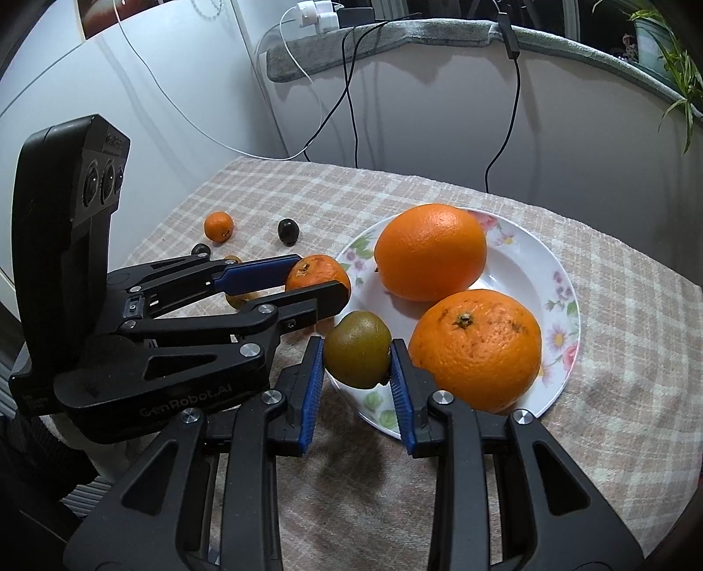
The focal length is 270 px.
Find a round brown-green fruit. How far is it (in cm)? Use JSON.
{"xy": [357, 348], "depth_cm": 10.5}
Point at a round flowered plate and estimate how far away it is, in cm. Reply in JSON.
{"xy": [521, 266], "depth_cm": 17.6}
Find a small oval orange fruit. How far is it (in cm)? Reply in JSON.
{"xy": [430, 252], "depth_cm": 15.3}
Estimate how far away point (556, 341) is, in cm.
13.1
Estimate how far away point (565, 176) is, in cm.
29.9
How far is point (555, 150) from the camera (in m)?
0.28
